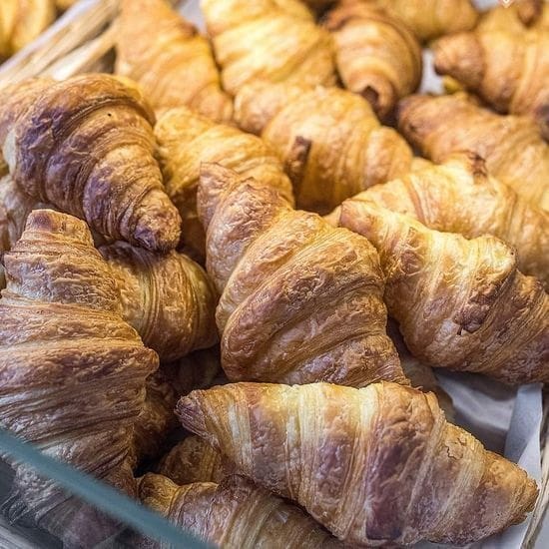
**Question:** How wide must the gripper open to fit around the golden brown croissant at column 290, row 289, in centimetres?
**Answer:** 7.6

